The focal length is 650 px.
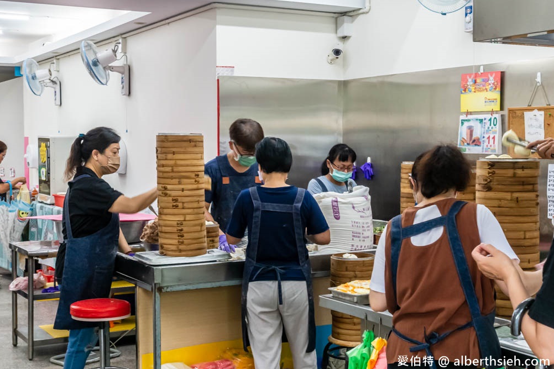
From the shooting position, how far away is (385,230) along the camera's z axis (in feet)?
7.93

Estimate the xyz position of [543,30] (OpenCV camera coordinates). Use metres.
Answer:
(0.96, -0.56, 2.36)

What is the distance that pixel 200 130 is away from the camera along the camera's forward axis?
600 cm

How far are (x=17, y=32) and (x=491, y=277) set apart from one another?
34.0ft

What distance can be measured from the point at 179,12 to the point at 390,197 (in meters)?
2.59

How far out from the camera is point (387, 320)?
266cm

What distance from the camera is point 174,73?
6.42 m

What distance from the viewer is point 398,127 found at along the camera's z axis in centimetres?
555

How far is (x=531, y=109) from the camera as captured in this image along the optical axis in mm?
4217

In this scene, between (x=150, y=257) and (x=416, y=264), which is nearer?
(x=416, y=264)

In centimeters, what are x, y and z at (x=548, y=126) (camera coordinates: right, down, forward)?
(171, -37, 411)

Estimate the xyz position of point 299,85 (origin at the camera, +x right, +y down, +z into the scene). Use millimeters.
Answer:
(211, -912, 5982)

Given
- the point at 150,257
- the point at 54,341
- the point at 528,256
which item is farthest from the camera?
the point at 54,341

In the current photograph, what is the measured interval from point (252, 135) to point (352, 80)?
229cm

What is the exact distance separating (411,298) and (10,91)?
12310 millimetres

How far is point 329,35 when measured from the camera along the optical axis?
606 cm

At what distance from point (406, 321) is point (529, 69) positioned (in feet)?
8.70

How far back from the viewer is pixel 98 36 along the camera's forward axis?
7.75 m

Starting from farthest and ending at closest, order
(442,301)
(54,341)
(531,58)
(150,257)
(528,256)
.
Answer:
1. (54,341)
2. (531,58)
3. (150,257)
4. (528,256)
5. (442,301)

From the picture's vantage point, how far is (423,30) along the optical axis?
518 cm

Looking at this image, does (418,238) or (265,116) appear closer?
(418,238)

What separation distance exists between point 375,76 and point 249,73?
44.1 inches

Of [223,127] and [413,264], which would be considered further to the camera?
[223,127]
